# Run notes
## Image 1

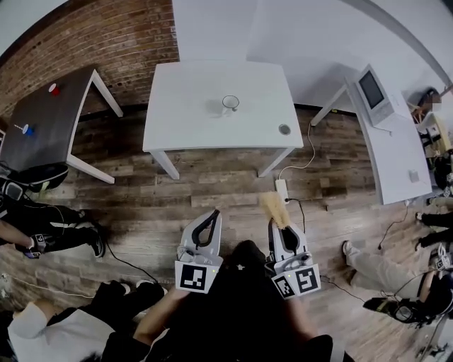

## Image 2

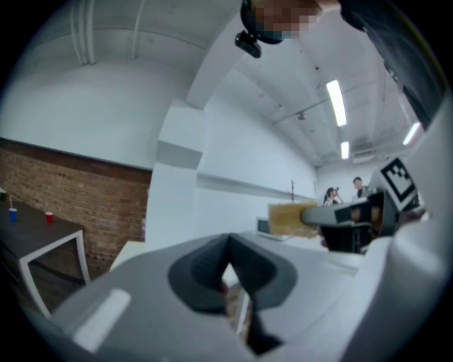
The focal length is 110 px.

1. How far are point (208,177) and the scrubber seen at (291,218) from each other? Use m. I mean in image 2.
about 1.12 meters
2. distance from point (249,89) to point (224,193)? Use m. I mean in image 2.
about 1.86 meters
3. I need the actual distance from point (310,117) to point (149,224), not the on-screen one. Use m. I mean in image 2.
about 3.42 meters
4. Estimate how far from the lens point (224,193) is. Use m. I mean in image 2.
about 1.32 meters
